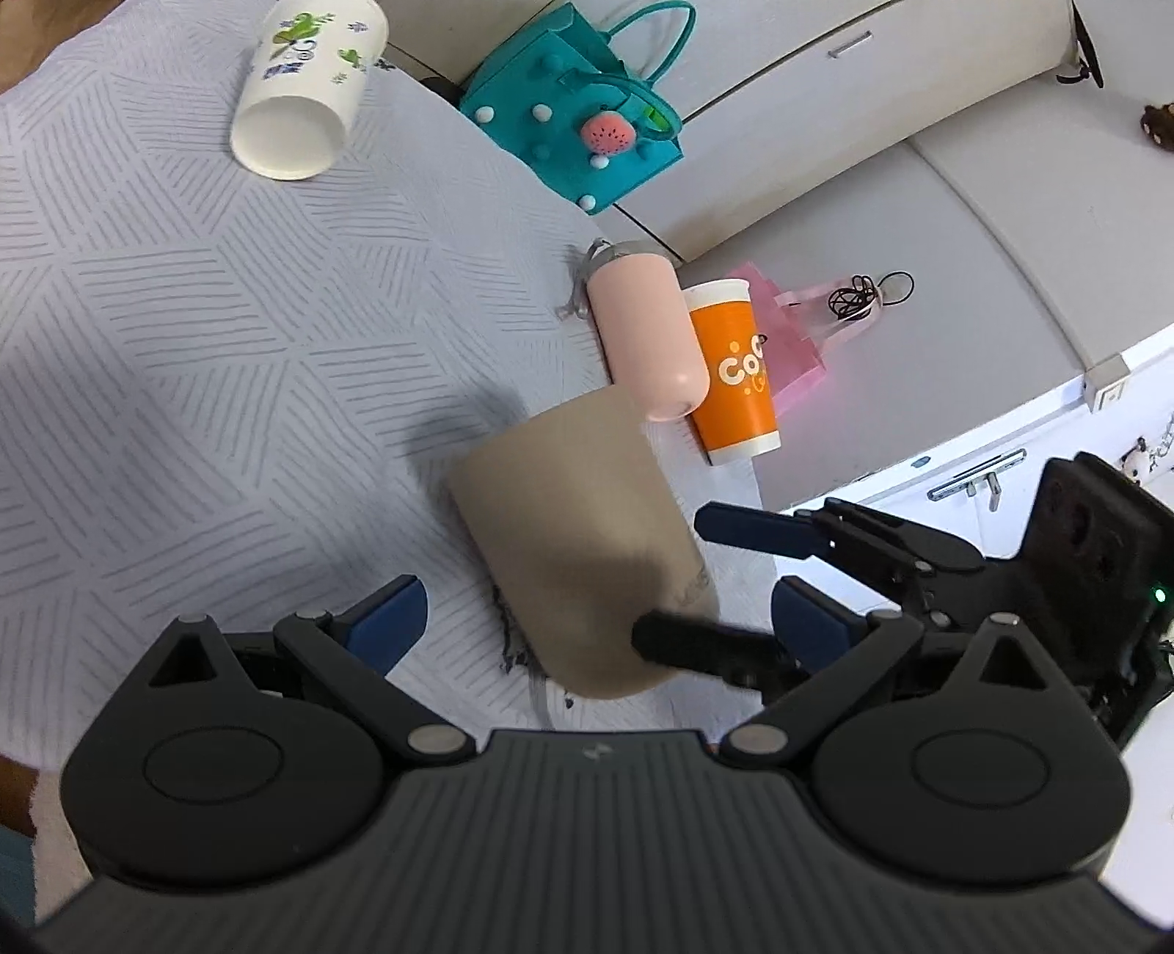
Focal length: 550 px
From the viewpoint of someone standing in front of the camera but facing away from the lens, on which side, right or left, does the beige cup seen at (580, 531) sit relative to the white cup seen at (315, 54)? Right.
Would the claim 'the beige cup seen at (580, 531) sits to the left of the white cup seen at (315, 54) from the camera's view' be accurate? No.
